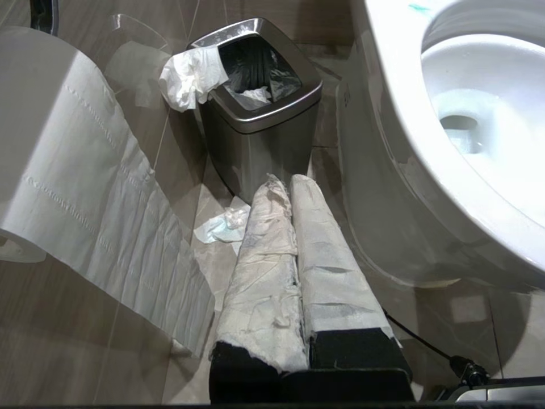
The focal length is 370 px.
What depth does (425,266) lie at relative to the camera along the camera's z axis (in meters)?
0.699

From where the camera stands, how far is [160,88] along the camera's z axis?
22.26 inches

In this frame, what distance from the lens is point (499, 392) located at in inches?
17.46

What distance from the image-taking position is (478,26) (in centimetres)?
56.3

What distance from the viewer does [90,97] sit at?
19.3cm

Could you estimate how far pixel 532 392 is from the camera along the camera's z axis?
443 millimetres

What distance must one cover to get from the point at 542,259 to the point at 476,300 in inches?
18.65

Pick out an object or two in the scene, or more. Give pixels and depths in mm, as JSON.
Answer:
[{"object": "steel waste bin", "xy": [259, 113], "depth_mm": 583}, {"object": "toilet paper roll", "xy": [1, 147], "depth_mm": 153}]

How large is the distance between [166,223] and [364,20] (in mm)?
395

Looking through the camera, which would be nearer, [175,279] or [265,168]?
[175,279]

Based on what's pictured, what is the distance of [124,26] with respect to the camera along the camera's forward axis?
442 mm

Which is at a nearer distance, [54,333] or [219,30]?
[54,333]

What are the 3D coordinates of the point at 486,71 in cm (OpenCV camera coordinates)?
(34.4, -21.5, 60.7)

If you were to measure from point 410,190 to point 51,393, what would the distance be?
43.2 centimetres

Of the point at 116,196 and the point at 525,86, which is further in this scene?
the point at 525,86

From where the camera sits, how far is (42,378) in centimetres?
30.8

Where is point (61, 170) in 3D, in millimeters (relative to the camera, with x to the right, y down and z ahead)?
(-103, -17, 173)

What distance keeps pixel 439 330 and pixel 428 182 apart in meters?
0.466
